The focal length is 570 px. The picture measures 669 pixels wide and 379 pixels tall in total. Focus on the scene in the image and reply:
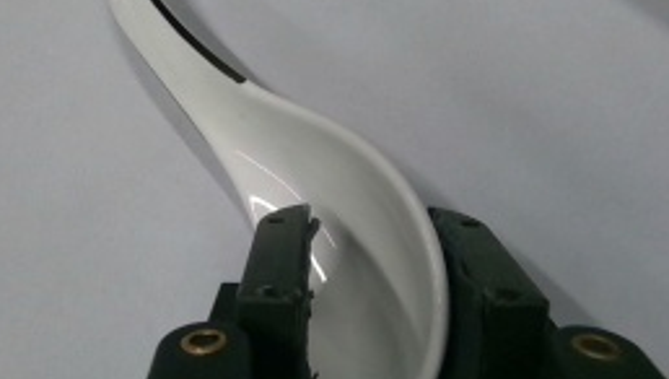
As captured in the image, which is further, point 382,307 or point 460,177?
point 460,177

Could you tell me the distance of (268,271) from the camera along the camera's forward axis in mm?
75

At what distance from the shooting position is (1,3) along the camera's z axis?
0.154 m

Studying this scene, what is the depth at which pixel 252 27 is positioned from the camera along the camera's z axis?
0.460 ft

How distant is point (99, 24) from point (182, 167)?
0.167 ft

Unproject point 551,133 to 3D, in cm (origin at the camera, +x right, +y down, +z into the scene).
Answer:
(4.5, -1.2, 12.0)

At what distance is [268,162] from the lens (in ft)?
0.340

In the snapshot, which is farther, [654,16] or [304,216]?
[654,16]

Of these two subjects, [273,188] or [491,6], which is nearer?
[273,188]

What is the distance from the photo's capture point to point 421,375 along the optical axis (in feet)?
0.259

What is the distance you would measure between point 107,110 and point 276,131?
57 mm

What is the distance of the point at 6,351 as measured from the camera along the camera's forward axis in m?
0.116

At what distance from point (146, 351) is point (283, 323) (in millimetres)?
57

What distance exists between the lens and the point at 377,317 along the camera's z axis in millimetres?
87

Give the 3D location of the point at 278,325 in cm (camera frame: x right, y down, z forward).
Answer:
(-0.7, 1.7, 6.8)

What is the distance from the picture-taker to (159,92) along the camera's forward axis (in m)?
0.136

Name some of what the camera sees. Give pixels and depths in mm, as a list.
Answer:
- glossy white ceramic soup spoon (333, 240): 94 mm

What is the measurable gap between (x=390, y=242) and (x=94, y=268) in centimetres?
7.0
